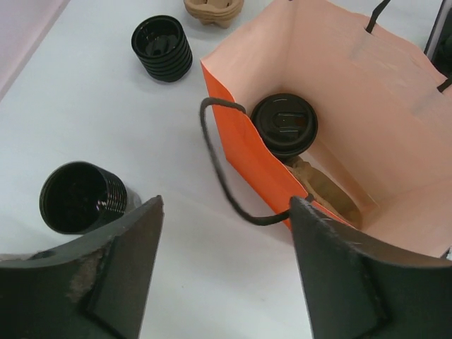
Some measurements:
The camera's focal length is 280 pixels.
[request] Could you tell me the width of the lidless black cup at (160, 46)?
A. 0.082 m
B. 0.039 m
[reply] A
